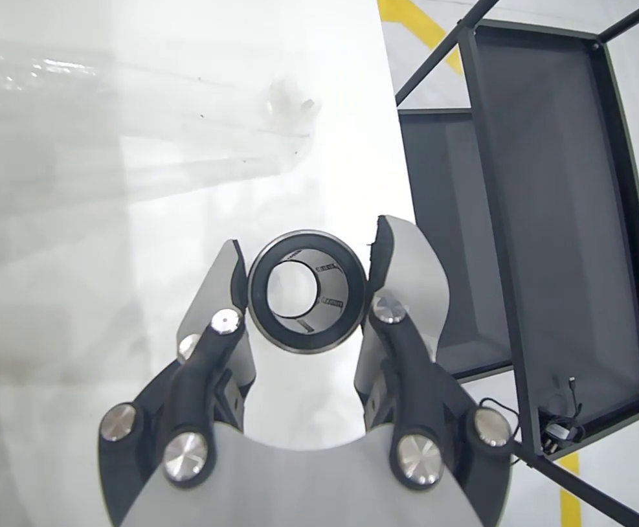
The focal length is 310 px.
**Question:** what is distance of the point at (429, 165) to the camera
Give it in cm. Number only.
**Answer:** 92.9

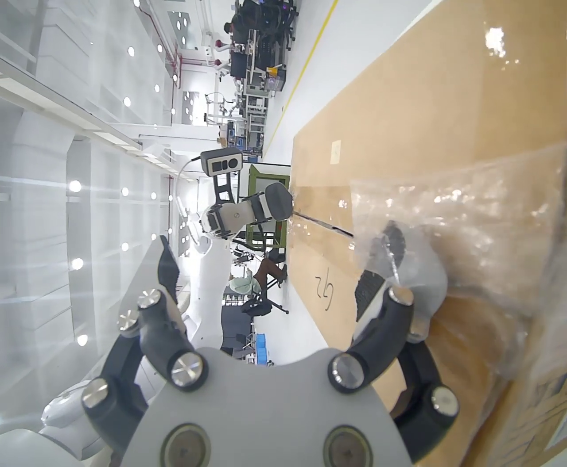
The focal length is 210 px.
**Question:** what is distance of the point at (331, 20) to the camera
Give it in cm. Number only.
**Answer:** 221.2

